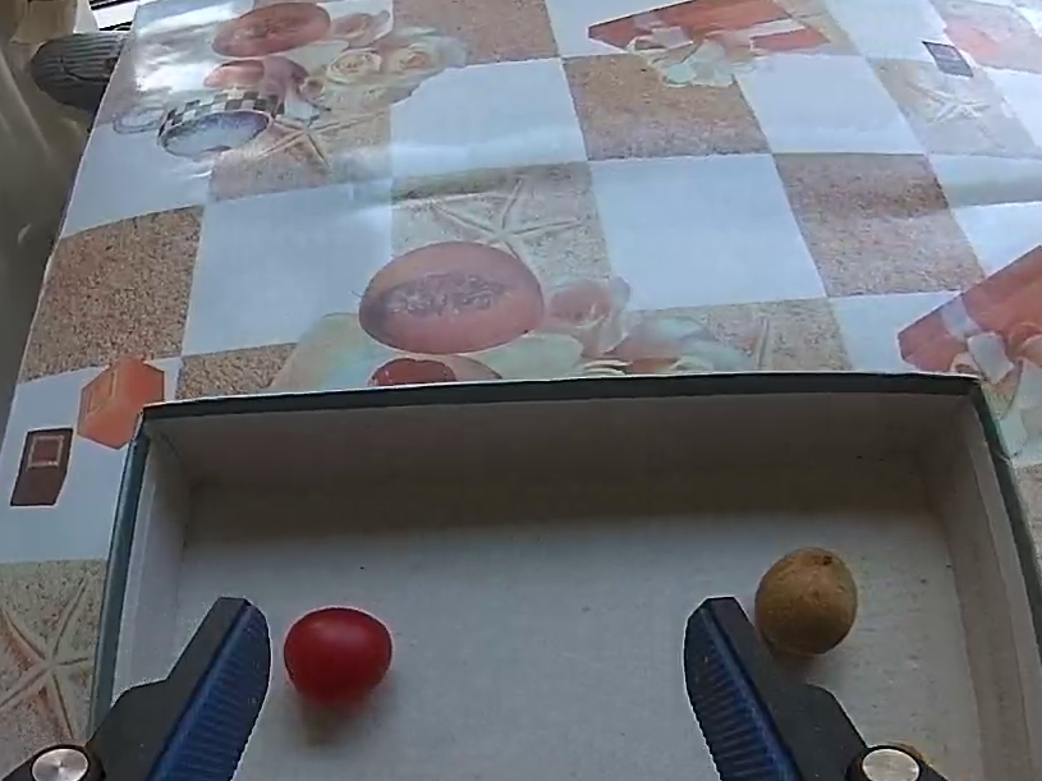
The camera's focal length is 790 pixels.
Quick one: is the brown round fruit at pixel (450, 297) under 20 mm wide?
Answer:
nope
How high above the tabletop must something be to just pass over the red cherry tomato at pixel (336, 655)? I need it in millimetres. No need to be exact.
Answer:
roughly 23 mm
